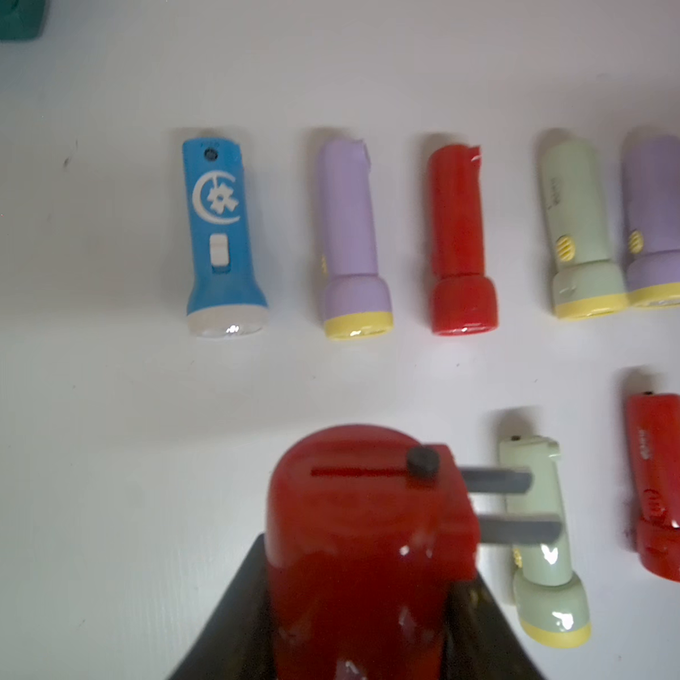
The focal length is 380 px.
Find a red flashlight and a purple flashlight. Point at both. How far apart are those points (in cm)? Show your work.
Red flashlight: pixel (463, 296), depth: about 24.6 cm
Purple flashlight: pixel (663, 270), depth: about 27.3 cm
Offset across the image: about 15.3 cm
Depth offset = 27.3 - 24.6 = 2.7 cm
Total distance = sqrt(offset across the image^2 + depth offset^2) = sqrt(15.3^2 + 2.7^2) = 15.5 cm
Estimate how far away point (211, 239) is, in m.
0.22
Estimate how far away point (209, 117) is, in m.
0.26
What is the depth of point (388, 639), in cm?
6.7
